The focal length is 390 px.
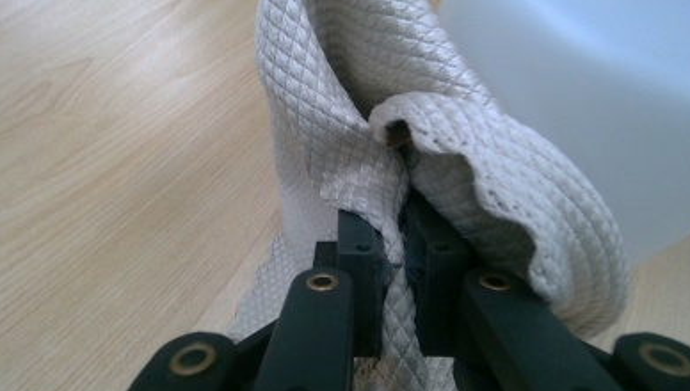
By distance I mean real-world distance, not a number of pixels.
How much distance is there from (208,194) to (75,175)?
0.063 m

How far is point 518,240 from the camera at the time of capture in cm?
7.1

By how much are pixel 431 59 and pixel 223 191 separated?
12.9cm

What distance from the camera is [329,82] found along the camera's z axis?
8.2 cm

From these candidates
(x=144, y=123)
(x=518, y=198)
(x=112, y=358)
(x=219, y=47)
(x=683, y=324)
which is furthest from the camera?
(x=219, y=47)

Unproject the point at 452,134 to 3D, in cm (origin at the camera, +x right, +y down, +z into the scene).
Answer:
(2.0, -1.1, 7.1)

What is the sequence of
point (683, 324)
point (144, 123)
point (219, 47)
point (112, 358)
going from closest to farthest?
point (112, 358)
point (683, 324)
point (144, 123)
point (219, 47)

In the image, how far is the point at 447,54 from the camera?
0.078 metres

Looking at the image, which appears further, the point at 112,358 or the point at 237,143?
the point at 237,143

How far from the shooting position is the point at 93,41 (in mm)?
228

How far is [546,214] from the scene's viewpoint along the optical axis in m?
0.065

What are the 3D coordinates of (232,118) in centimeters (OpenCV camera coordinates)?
(-6.0, -4.1, 20.4)

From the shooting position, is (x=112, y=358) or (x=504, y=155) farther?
(x=112, y=358)

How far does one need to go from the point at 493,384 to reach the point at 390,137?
0.169ft

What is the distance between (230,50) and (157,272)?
0.140 meters

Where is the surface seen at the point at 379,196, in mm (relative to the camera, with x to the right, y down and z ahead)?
(8, 0, 90)

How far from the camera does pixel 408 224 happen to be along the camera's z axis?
0.298 feet

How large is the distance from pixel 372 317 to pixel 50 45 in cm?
25.6

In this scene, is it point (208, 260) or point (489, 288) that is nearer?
point (489, 288)

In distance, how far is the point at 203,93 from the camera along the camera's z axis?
212 mm

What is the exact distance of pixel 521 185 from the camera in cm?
6.5

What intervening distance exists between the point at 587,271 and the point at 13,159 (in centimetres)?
23.2

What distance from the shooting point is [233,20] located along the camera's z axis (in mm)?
248
